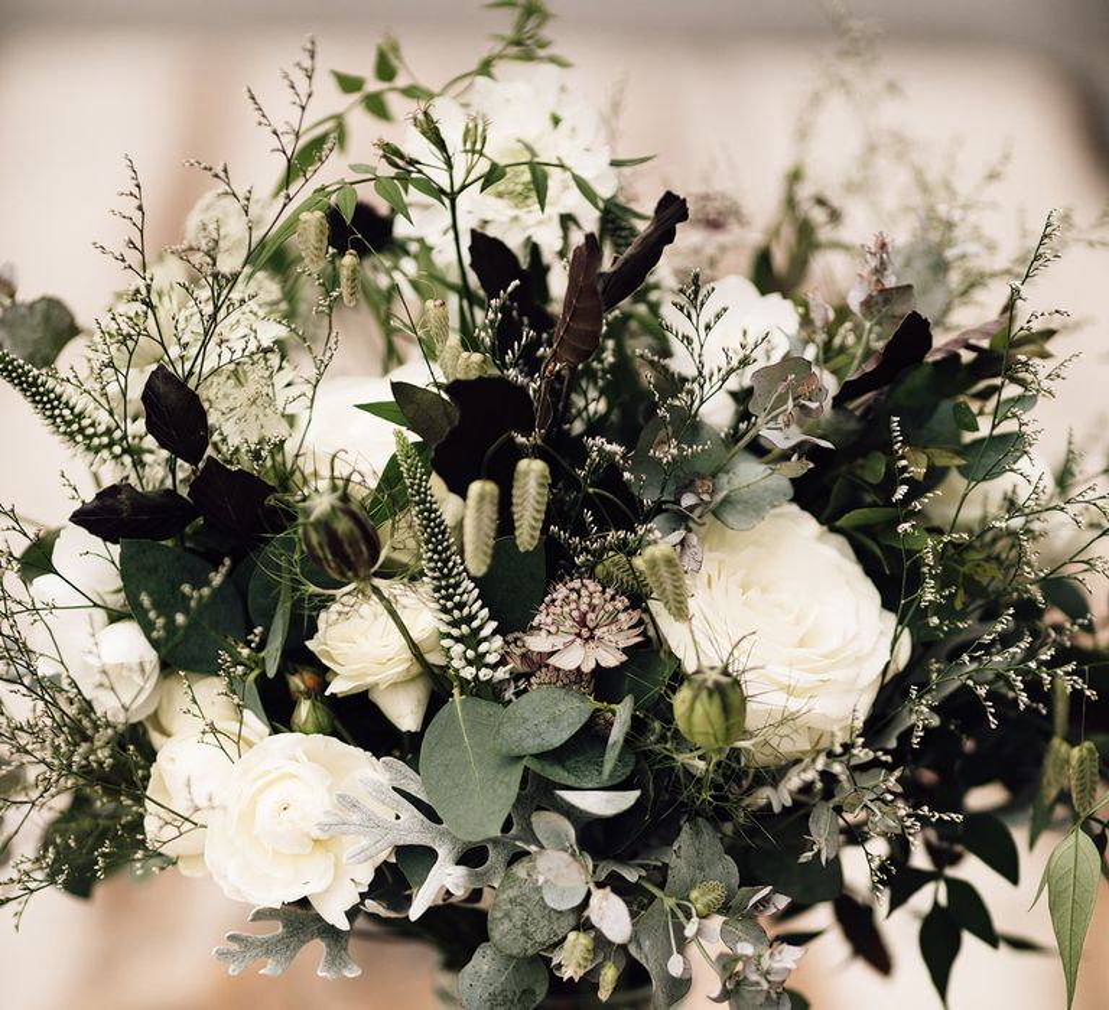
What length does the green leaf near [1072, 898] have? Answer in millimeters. around 68 millimeters
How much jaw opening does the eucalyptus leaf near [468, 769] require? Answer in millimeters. around 39 millimeters
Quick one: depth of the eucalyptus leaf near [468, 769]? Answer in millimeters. around 639 millimeters
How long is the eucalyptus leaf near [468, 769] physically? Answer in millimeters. around 54 millimeters
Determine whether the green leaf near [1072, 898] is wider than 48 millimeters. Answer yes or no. no
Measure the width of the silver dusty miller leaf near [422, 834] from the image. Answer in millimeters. around 54 millimeters
